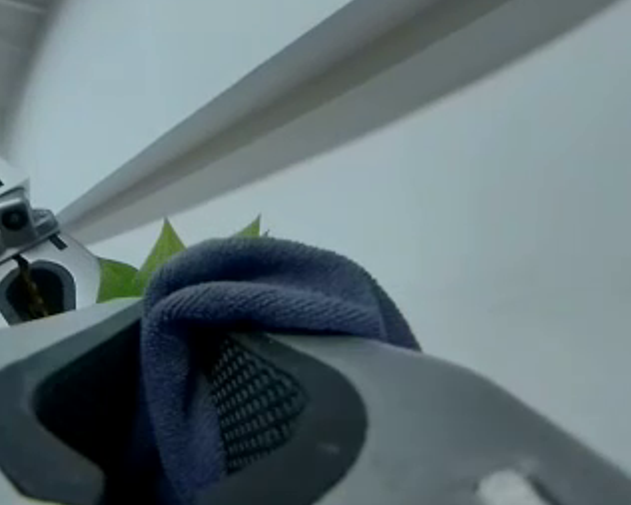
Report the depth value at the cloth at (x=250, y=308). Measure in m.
0.086
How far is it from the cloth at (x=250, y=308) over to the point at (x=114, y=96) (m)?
0.964
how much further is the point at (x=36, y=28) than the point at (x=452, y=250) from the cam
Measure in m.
0.583
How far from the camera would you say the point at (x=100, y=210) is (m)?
1.096
